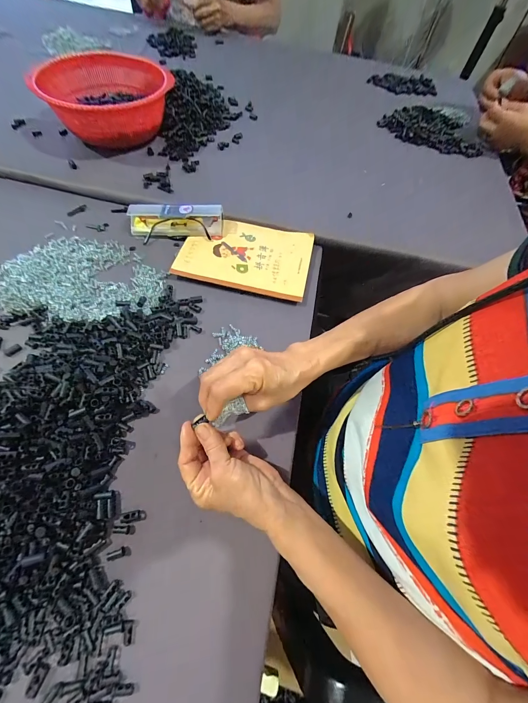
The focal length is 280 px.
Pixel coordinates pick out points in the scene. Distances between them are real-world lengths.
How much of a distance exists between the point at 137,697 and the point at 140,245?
53.9 cm

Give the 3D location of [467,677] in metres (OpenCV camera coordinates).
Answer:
(0.146, 0.236, 0.200)

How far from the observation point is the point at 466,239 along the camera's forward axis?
81.1 cm

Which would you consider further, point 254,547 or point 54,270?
point 54,270

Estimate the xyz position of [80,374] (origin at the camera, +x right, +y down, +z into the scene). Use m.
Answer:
(-0.219, 0.028, 0.330)

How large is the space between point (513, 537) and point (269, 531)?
6.61 inches

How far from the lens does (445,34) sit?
5.789 feet

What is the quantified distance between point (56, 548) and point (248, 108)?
918mm

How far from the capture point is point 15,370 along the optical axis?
1.120 feet

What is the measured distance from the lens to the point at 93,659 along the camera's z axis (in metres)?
0.23

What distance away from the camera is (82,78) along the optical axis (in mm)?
570

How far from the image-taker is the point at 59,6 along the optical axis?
0.92 meters

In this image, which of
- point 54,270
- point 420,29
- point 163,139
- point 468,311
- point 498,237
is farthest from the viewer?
point 420,29

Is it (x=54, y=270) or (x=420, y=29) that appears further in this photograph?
(x=420, y=29)

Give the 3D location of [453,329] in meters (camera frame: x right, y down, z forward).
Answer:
(0.161, -0.018, 0.242)

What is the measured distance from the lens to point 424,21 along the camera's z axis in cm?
177.4

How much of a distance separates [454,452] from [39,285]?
529mm

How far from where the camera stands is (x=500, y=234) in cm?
79.8

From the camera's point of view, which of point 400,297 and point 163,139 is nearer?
point 400,297

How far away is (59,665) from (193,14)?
1476 millimetres

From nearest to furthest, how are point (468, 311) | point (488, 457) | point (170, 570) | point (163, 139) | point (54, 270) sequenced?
point (488, 457) < point (468, 311) < point (170, 570) < point (54, 270) < point (163, 139)

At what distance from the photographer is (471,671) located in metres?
0.20

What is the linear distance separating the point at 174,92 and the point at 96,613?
845 mm
